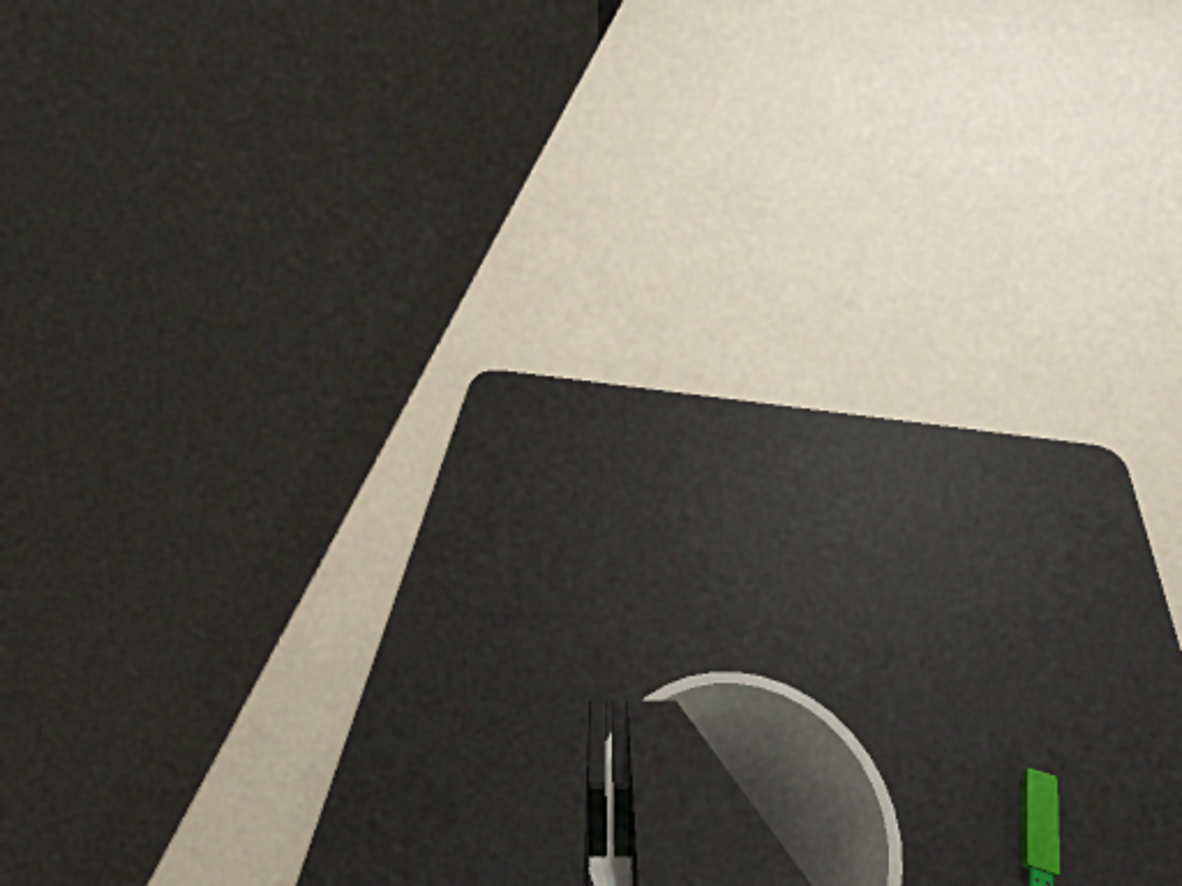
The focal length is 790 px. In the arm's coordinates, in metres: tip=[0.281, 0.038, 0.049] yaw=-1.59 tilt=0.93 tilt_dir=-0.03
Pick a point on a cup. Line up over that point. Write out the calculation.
Cup: pixel (788, 778)
Spot straight below the gripper: (602, 861)
Offset right in the picture ≈ 0.056 m
Offset up in the picture ≈ 0.028 m
Picture right, in the arm's axes = (cos(yaw), sin(yaw)) = (cos(-1.59), sin(-1.59)) = (-0.019, -1.000)
Picture up, in the arm's axes = (-sin(yaw), cos(yaw)) = (1.000, -0.019)
Move = offset right × picture right + offset up × picture up = 0.056 × (-0.019, -1.000) + 0.028 × (1.000, -0.019) = (0.027, -0.057) m
New position = tip + move = (0.281, 0.038) + (0.027, -0.057) = (0.308, -0.019) m
Length of the move = √(0.027² + (-0.057)²) = 0.063 m
Lined up before the move (within 0.02 m)? 0.063 ≥ 0.02, so no
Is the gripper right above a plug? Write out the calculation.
Plug: pixel (1040, 827)
Spot straight below the gripper: (602, 861)
Offset right in the picture ≈ 0.158 m
Offset up in the picture ≈ 0.026 m
Picture right, in the arm's axes = (cos(yaw), sin(yaw)) = (cos(-1.59), sin(-1.59)) = (-0.019, -1.000)
Picture up, in the arm's axes = (-sin(yaw), cos(yaw)) = (1.000, -0.019)
Move = offset right × picture right + offset up × picture up = 0.158 × (-0.019, -1.000) + 0.026 × (1.000, -0.019) = (0.023, -0.158) m
New position = tip + move = (0.281, 0.038) + (0.023, -0.158) = (0.304, -0.120) m
Length of the move = √(0.023² + (-0.158)²) = 0.160 m
Lined up (within 0.02 m)? 0.160 ≥ 0.02, so no
